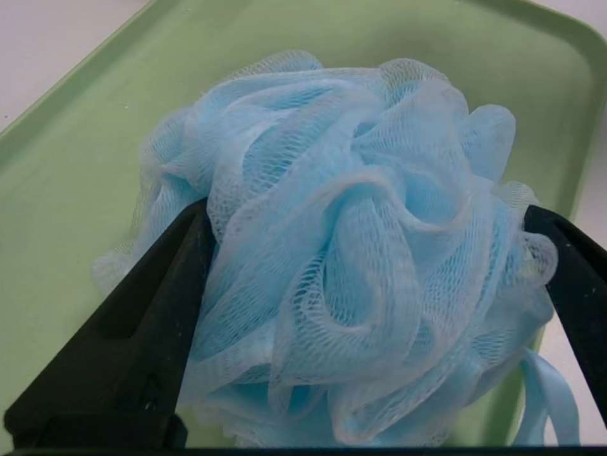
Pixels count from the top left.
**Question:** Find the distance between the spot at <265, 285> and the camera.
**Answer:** About 9.3 centimeters from the camera.

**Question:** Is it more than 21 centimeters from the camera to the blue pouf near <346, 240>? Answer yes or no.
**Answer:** no

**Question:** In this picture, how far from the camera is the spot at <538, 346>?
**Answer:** Close to 17.2 centimeters.

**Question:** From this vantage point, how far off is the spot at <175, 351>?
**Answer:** Close to 8.8 centimeters.

